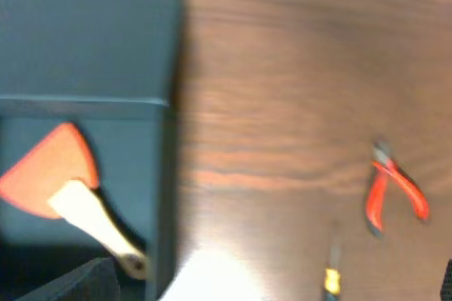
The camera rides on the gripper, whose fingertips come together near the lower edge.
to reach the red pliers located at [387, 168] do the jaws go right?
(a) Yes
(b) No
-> (a) Yes
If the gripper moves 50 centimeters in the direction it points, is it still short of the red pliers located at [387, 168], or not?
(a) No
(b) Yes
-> (a) No
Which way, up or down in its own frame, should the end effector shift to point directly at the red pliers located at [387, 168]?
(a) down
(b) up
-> (a) down
